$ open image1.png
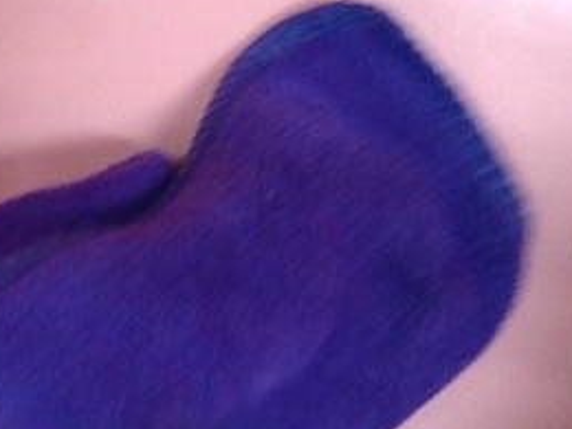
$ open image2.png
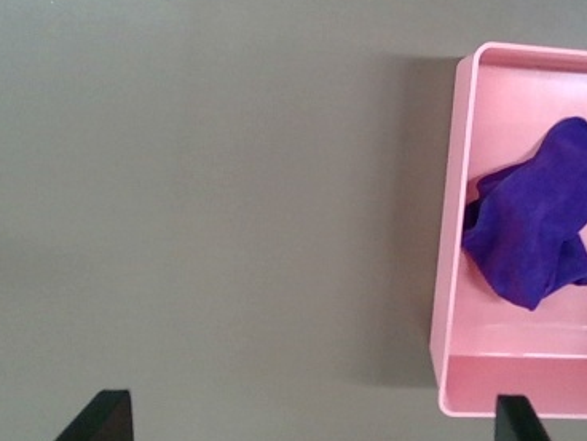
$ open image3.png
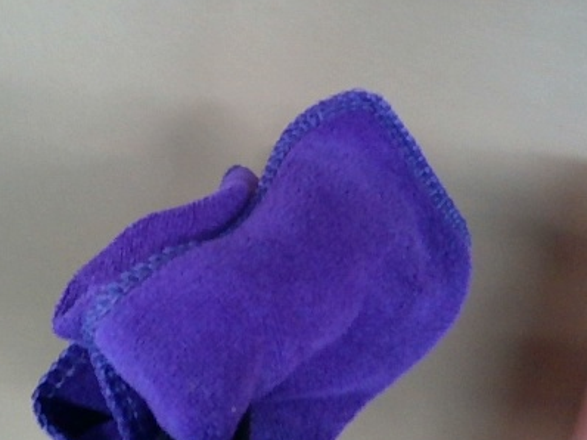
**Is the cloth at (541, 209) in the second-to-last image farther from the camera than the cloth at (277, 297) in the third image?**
Yes.

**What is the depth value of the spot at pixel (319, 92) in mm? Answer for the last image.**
Roughly 286 mm.

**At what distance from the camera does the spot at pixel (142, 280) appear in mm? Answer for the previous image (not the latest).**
Roughly 624 mm.

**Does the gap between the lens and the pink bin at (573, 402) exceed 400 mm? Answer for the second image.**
Yes.

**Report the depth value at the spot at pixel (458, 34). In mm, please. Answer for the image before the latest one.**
Roughly 556 mm.

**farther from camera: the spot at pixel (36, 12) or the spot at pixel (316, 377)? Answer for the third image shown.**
The spot at pixel (36, 12).

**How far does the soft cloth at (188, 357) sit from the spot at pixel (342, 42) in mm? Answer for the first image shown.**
Roughly 71 mm.

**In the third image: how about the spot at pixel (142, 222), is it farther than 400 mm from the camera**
No.

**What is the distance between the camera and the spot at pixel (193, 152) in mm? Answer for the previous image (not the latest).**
Roughly 590 mm.

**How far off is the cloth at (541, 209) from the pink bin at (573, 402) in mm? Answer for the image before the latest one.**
Roughly 179 mm.

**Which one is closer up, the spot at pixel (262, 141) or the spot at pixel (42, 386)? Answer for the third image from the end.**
The spot at pixel (42, 386).

